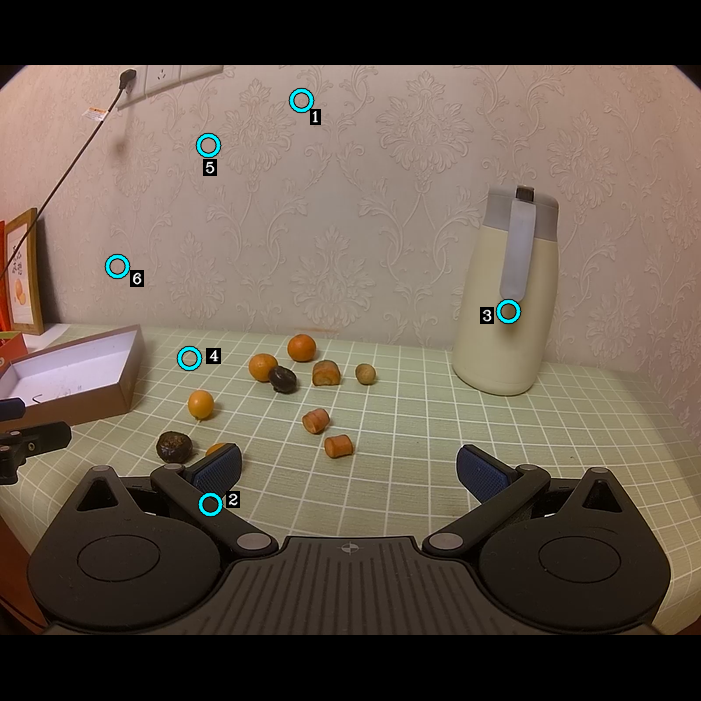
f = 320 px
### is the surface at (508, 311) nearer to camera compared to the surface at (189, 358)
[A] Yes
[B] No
[A] Yes

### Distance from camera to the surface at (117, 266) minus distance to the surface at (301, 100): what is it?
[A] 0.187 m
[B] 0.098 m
[A] 0.187 m

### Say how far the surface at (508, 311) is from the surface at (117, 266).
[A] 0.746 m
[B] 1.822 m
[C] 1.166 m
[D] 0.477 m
[A] 0.746 m

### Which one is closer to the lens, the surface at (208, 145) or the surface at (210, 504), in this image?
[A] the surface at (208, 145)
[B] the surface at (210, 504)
[B] the surface at (210, 504)

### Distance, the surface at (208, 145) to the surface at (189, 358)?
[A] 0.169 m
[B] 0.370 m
[B] 0.370 m

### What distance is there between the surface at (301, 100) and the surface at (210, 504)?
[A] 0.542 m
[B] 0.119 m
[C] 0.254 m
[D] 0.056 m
[A] 0.542 m

